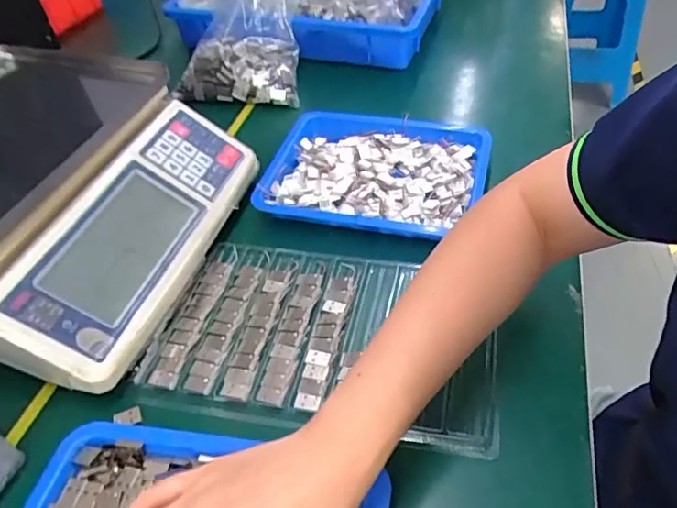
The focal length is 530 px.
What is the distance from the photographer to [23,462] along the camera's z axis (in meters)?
0.378

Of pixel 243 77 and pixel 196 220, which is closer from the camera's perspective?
pixel 196 220

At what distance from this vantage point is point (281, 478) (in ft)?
0.885

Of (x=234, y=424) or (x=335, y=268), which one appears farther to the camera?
(x=335, y=268)

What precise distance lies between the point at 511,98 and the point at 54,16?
0.793 meters

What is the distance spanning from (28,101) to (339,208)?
15.26 inches

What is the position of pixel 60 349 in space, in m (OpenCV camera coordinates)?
(-0.191, 0.066, 0.383)

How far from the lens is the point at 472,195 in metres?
0.496

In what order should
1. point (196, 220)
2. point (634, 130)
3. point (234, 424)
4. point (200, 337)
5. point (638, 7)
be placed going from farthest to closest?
point (638, 7), point (196, 220), point (200, 337), point (234, 424), point (634, 130)

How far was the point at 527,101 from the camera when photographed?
26.43 inches

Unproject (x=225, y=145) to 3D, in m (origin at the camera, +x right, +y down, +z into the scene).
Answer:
(-0.111, -0.108, 0.541)

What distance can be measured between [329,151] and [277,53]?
22.1 cm

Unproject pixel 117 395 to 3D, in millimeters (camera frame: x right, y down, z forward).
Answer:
(-161, 104, 403)

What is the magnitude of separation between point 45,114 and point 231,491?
548mm

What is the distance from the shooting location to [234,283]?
469 millimetres

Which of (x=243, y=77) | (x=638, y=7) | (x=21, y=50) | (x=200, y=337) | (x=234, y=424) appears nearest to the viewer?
(x=234, y=424)

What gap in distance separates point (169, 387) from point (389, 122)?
0.356 metres

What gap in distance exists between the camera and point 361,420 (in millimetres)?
287

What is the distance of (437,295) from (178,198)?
0.275 metres

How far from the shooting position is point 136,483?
1.130ft

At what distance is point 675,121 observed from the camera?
25.3 cm

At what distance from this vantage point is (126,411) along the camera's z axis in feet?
1.302
